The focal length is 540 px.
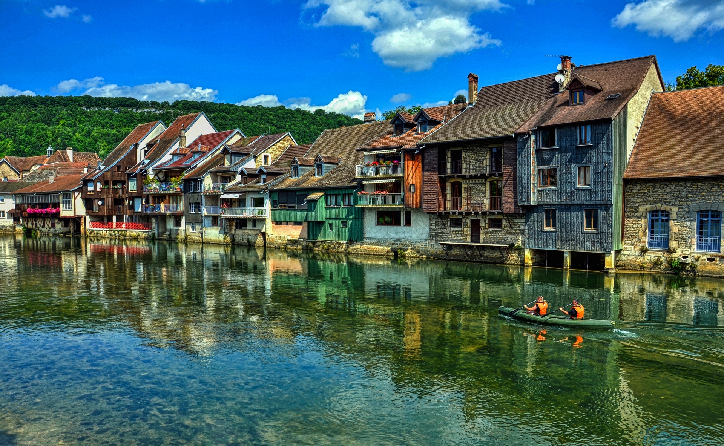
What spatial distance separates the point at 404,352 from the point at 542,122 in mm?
25113

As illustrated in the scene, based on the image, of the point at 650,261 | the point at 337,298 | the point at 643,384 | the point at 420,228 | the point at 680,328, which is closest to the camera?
the point at 643,384

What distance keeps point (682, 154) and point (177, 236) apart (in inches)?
2238

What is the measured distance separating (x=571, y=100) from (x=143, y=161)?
5883 cm

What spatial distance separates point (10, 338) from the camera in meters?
21.7

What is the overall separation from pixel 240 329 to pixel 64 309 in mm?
10553

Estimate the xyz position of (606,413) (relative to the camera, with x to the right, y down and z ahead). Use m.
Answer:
(6.36, 4.97, 14.16)

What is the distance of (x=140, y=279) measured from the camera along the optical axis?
1460 inches

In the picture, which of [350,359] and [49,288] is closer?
[350,359]

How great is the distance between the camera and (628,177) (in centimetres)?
3594

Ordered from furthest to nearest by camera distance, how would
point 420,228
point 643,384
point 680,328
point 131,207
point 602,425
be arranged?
point 131,207 → point 420,228 → point 680,328 → point 643,384 → point 602,425

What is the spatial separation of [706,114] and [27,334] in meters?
41.1

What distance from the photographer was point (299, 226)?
56.3 metres

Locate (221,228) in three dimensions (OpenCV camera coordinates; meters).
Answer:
(-16.69, 0.67, 64.75)

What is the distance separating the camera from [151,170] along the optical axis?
73250 millimetres

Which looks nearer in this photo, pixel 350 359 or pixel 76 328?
pixel 350 359

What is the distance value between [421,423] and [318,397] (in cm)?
321

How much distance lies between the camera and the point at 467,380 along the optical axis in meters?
16.5

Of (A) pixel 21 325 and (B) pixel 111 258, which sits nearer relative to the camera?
(A) pixel 21 325

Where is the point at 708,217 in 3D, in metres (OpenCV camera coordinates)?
(21.41, -0.33, 33.59)

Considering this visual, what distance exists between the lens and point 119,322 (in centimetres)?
2438

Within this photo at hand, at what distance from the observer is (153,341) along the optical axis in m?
21.2

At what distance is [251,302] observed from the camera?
28547mm
